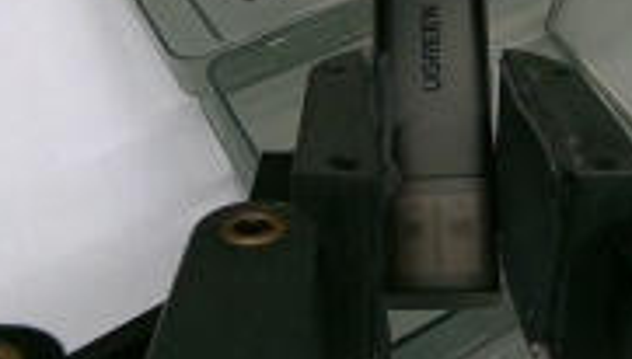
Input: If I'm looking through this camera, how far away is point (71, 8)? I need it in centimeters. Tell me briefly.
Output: In camera coordinates, point (71, 8) has a depth of 20.7 centimeters.
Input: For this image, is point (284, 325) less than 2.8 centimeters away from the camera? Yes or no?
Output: no
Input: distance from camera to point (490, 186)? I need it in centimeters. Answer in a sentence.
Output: From where the picture was taken, point (490, 186) is about 9.9 centimeters away.
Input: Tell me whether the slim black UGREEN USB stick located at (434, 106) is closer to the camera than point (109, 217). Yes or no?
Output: yes
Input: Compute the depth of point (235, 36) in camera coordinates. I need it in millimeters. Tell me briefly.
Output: The camera is separated from point (235, 36) by 179 millimeters.
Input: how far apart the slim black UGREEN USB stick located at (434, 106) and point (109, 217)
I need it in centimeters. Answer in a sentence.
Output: A string stretched from the slim black UGREEN USB stick located at (434, 106) to point (109, 217) would measure 9.8 centimeters.
